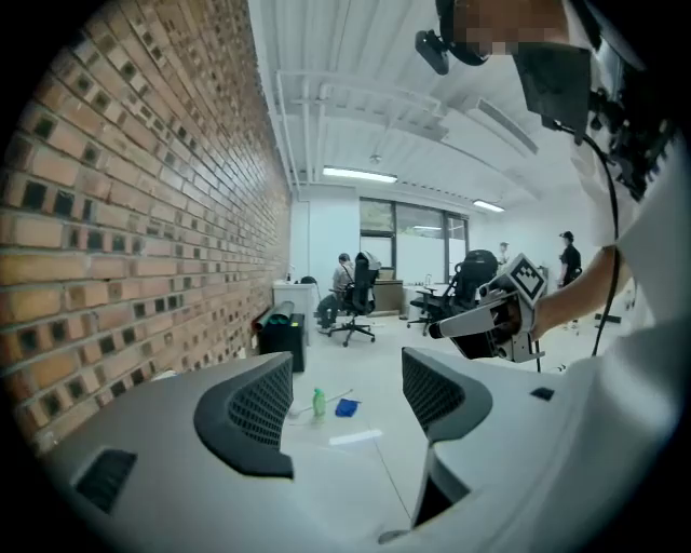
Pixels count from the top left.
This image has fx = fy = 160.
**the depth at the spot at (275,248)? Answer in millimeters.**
roughly 2018mm

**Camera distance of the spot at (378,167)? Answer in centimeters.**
roughly 277.1cm

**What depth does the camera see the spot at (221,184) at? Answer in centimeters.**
roughly 68.1cm

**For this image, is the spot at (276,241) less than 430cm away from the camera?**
yes

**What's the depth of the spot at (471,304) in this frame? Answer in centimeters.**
roughly 188.5cm

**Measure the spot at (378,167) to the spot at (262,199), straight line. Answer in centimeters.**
roughly 234.6cm

